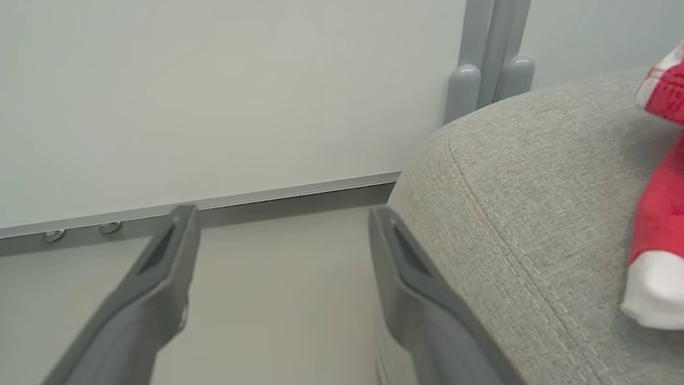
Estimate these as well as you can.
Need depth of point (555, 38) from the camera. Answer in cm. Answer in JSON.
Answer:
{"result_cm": 56}
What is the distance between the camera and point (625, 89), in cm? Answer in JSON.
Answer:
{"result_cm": 28}
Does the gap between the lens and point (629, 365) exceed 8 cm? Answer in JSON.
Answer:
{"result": true}
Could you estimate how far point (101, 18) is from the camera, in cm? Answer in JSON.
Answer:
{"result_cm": 42}
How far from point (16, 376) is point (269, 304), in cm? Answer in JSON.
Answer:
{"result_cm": 34}
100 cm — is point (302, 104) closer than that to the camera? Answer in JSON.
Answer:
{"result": true}
